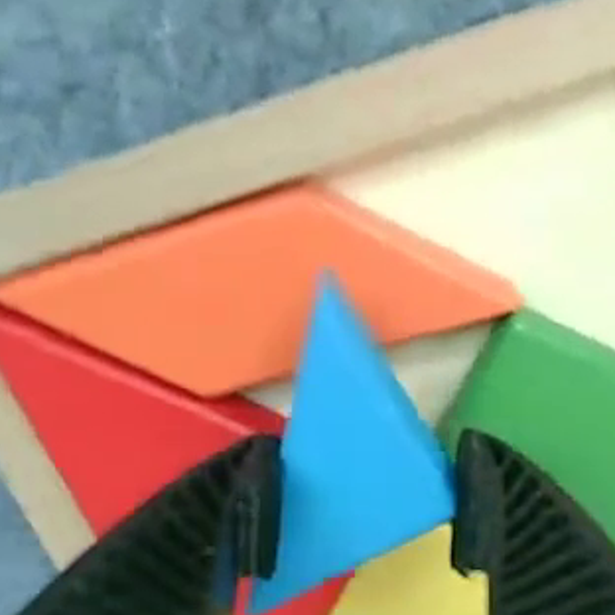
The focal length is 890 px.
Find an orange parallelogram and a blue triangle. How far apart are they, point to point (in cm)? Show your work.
Orange parallelogram: pixel (217, 284), depth ≈ 12.9 cm
Blue triangle: pixel (351, 424), depth ≈ 11.9 cm
Gap in the image plane ≈ 2.7 cm
Depth gap = 12.9 - 11.9 = 1.0 cm
Total distance = √(gap in the image plane² + depth gap²) = √(2.7² + 1.0²) = 2.9 cm
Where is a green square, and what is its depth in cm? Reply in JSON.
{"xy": [592, 410], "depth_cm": 13.5}
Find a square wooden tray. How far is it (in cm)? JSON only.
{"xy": [298, 138], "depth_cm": 12.3}
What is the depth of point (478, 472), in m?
0.115
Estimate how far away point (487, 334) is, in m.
0.136
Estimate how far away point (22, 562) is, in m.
0.162
